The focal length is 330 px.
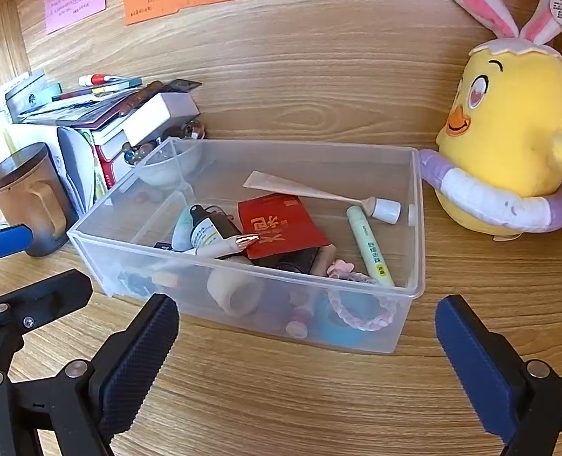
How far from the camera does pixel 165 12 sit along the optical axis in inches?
13.21

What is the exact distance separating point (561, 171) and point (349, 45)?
0.256 m

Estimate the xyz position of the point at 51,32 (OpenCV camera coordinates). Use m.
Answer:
(-0.386, -0.309, 0.377)

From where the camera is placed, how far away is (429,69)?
30.7 centimetres

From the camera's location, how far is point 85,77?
16.18 inches

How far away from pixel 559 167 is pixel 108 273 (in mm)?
340

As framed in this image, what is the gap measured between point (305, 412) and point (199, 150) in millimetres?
268

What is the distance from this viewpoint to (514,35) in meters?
0.208

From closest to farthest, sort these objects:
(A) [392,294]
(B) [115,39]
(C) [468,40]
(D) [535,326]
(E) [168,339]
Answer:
(E) [168,339] < (A) [392,294] < (D) [535,326] < (C) [468,40] < (B) [115,39]

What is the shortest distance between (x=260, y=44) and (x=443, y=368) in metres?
0.367

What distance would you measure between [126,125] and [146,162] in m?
0.101

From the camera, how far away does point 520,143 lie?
18.7cm

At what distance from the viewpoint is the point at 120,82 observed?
37.4cm

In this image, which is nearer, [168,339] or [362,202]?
[168,339]

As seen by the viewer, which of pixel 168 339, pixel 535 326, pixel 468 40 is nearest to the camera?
pixel 168 339

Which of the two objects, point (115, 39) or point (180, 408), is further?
point (115, 39)

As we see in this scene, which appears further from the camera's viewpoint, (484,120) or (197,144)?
(197,144)

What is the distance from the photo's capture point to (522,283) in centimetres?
22.4

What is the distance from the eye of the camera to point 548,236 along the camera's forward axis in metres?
0.254

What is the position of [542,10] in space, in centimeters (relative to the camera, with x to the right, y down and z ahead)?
(22.5, -18.7, 17.3)

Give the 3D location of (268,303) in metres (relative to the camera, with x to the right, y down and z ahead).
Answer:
(-0.008, 0.047, 0.201)

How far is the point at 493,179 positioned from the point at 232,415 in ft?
0.801

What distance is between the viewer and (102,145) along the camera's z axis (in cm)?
36.4
